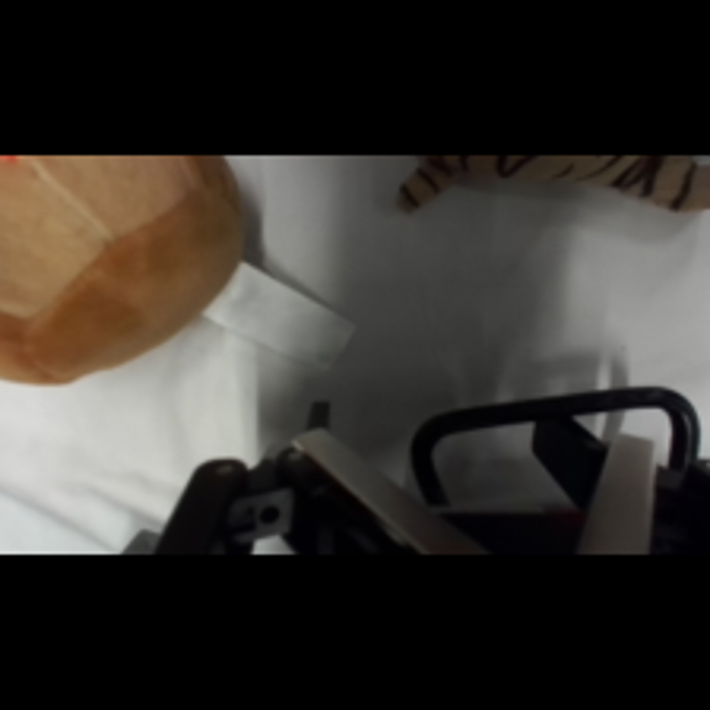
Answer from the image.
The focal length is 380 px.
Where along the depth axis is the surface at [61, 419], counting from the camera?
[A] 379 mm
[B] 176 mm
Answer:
[B] 176 mm
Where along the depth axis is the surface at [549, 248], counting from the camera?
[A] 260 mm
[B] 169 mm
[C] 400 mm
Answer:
[B] 169 mm
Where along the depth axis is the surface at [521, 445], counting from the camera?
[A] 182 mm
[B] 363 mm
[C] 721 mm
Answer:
[A] 182 mm
